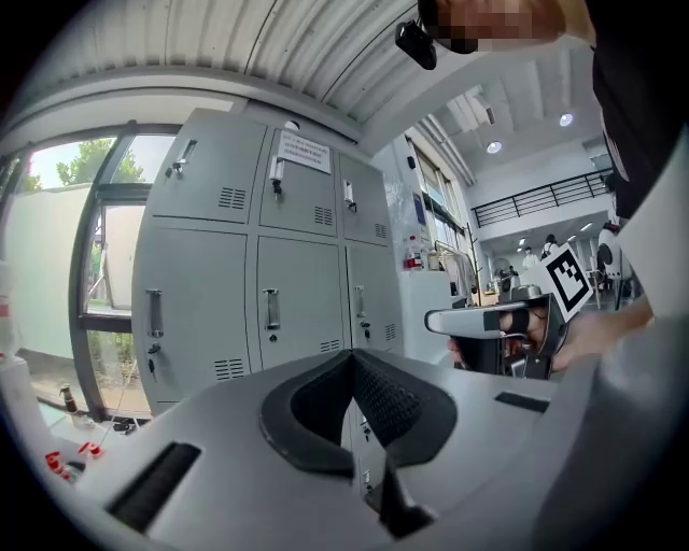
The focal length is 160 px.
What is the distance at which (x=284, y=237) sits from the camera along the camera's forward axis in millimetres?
457

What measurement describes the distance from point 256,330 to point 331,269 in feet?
0.953

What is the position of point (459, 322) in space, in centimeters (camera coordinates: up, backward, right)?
(-5.0, -14.4, 11.5)

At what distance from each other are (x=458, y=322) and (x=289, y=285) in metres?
0.410

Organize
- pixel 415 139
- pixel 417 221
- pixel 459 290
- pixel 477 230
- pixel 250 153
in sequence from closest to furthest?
pixel 250 153, pixel 417 221, pixel 459 290, pixel 415 139, pixel 477 230

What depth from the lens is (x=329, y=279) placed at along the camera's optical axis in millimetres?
531

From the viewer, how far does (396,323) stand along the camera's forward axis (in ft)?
2.293

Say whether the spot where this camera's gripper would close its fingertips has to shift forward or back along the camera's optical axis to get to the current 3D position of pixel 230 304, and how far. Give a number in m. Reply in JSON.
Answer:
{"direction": "forward", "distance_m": 0.239}

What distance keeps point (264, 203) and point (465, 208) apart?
6187mm

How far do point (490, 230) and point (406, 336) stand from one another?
6279 mm

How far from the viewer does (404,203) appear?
1.045m

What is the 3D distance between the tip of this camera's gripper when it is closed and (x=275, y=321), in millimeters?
366

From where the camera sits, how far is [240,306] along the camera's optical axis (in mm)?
362

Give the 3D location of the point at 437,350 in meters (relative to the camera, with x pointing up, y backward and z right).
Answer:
(-0.446, -0.826, 0.532)

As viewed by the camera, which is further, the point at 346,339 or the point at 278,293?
the point at 346,339

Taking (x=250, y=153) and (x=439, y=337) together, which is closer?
(x=250, y=153)

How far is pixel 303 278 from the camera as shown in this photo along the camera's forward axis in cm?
47.5

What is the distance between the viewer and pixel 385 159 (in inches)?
67.93

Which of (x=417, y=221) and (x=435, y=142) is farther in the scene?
(x=435, y=142)

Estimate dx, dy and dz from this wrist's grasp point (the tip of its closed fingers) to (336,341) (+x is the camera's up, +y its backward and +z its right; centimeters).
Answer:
(-16.9, -40.0, -4.0)

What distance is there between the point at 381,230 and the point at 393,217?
271mm

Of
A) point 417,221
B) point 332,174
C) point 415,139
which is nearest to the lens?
point 332,174

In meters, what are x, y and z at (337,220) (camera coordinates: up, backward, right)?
(0.200, -0.583, -0.032)

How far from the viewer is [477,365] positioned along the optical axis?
0.515 ft

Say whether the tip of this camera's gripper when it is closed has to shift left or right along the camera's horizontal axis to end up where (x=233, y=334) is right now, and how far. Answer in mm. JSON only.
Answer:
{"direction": "left", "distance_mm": 286}

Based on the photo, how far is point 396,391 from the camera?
66 millimetres

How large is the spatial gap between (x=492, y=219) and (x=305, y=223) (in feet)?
22.047
